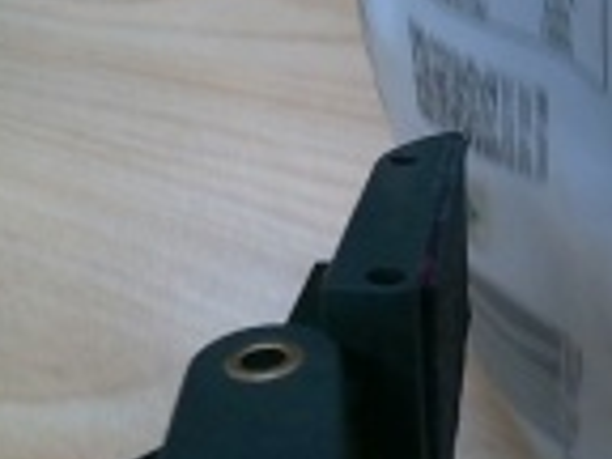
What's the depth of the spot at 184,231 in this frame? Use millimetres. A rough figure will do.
205
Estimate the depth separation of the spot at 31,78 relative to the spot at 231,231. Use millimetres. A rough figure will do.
45
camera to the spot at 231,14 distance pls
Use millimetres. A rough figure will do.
248
